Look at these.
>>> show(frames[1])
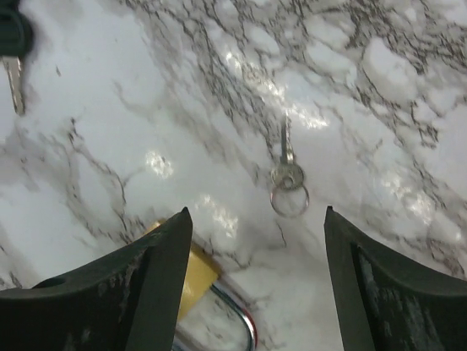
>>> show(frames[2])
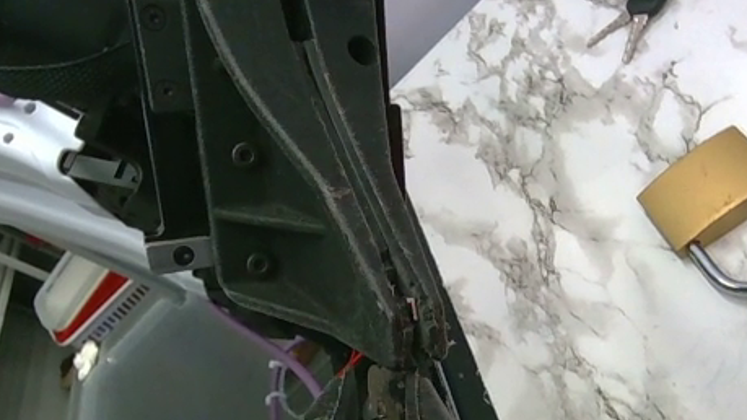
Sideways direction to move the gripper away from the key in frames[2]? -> left
